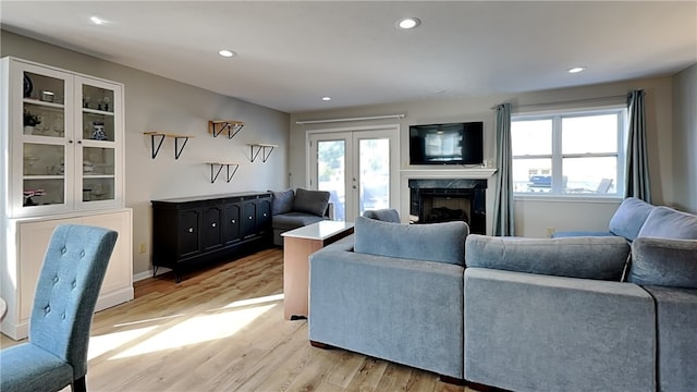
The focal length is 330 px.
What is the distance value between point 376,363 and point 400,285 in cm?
57

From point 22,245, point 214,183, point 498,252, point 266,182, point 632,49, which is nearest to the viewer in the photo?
point 498,252

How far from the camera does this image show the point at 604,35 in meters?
2.76

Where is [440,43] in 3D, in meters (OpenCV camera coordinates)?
(0.80, -1.33, 2.90)

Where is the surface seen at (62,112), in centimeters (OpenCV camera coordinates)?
(-233, -68, 272)

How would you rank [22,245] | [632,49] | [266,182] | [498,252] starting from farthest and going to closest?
[266,182], [632,49], [22,245], [498,252]

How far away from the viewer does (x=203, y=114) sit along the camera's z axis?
445 centimetres

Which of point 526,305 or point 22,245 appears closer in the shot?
point 526,305

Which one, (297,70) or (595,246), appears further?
(297,70)

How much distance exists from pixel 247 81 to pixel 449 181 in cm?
322

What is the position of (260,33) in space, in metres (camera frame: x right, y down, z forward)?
(-0.69, -1.29, 2.65)

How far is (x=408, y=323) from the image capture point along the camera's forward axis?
6.34 feet

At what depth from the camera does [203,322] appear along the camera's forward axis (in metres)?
2.67

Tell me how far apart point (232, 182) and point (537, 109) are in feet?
14.8

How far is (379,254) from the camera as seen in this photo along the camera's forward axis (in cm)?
216

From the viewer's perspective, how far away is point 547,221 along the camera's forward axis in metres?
4.72

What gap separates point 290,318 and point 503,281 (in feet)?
5.60

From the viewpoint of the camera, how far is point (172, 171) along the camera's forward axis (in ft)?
13.2

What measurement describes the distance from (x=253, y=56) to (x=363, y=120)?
2.79m

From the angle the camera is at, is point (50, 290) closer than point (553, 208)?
Yes

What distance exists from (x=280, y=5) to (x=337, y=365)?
235 centimetres

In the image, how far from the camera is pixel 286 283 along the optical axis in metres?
2.70

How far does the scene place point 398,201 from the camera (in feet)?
18.4
